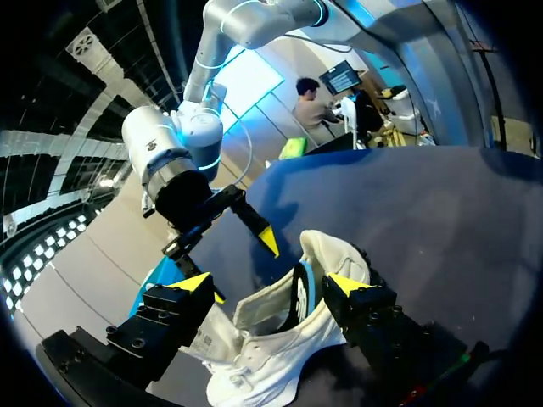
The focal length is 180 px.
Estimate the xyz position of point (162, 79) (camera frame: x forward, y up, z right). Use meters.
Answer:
(3.729, 3.977, -3.338)

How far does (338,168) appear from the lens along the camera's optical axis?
453 mm

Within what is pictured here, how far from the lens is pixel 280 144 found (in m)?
2.13

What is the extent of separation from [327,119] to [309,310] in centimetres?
187.0

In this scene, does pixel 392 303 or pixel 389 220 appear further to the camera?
pixel 389 220

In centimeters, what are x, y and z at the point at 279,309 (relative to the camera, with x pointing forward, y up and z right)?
(18.8, -12.0, 1.1)

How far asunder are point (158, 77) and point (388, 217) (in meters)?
6.41

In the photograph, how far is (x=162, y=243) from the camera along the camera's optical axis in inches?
92.77

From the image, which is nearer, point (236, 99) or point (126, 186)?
point (236, 99)

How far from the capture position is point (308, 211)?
1.364 feet

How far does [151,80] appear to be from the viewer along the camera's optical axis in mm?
3536

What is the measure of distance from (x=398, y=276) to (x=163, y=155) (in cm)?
34.5

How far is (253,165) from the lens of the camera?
2197 mm

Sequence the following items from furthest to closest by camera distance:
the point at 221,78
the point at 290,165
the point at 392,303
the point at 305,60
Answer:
the point at 305,60, the point at 221,78, the point at 290,165, the point at 392,303

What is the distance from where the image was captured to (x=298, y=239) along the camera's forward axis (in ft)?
1.21

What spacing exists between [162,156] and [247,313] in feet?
0.74

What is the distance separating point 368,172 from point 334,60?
2785 millimetres

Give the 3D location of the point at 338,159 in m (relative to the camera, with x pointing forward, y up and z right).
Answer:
(0.491, 0.141, 0.200)

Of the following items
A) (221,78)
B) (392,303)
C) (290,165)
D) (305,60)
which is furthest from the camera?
(305,60)

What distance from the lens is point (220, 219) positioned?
0.97 m

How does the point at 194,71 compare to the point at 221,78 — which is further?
the point at 221,78

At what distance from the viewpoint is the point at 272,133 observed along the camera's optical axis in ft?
6.82

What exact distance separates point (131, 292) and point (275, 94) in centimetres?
314.5
